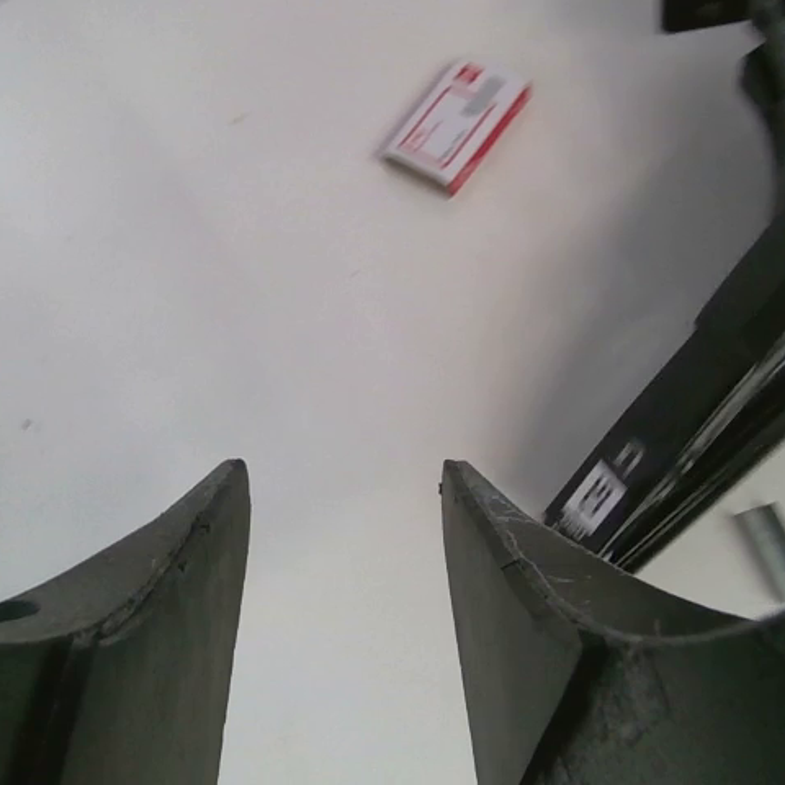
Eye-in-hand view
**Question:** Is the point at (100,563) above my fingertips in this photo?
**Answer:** No.

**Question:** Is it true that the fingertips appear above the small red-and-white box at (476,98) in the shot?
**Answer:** No.

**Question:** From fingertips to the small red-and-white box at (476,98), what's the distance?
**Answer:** About 253 millimetres.

